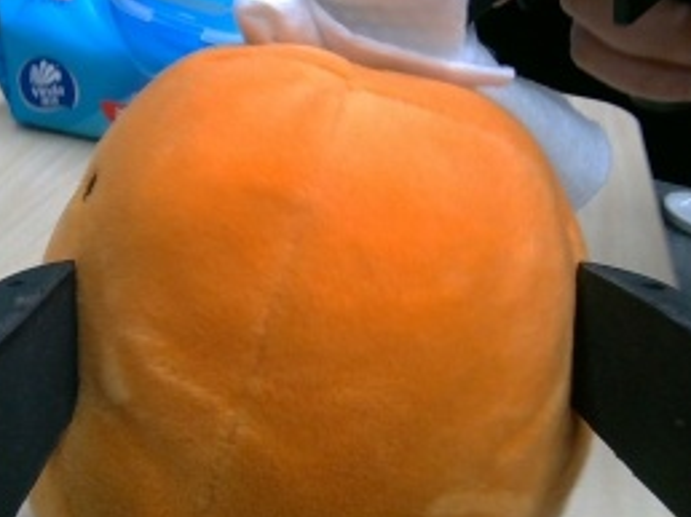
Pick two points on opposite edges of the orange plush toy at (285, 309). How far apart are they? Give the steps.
Actual span ≈ 7.2 cm
Opposite edges: (81, 309), (571, 309)
Span in pixels = 571 - 81 = 490 px
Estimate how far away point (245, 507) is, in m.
0.07
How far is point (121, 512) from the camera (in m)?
0.08
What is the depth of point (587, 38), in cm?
17.1
